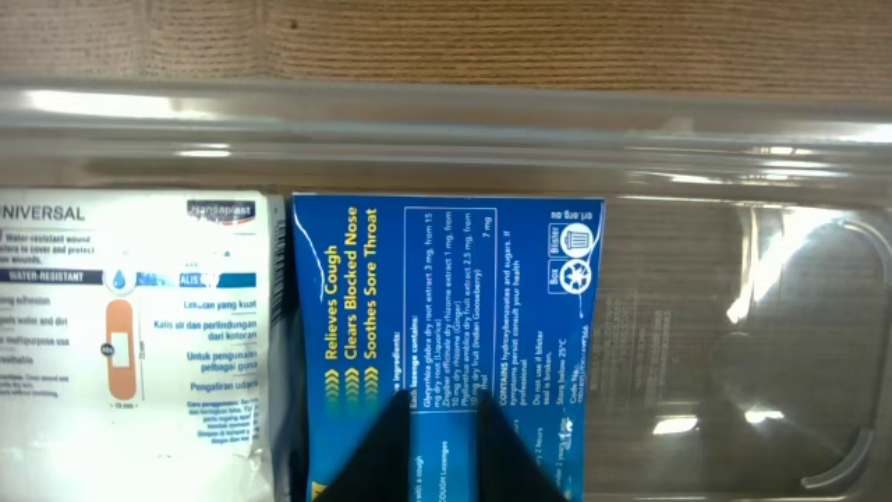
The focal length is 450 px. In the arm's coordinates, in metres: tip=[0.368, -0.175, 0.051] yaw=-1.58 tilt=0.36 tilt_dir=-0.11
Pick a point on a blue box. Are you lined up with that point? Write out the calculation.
Blue box: pixel (448, 280)
Where the gripper would land: (441, 372)
Offset right in the picture ≈ 0.002 m
Offset up in the picture ≈ 0.024 m
Picture right, in the arm's axes = (cos(yaw), sin(yaw)) = (cos(-1.58), sin(-1.58)) = (-0.009, -1.000)
Picture up, in the arm's axes = (-sin(yaw), cos(yaw)) = (1.000, -0.009)
Move = offset right × picture right + offset up × picture up = 0.002 × (-0.009, -1.000) + 0.024 × (1.000, -0.009) = (0.024, -0.002) m
Goal = tip + move = (0.368, -0.175) + (0.024, -0.002) = (0.392, -0.177) m
Distance to move = √(0.024² + (-0.002)²) = 0.024 m
Lined up (within 0.02 m)? 0.024 ≥ 0.02, so no
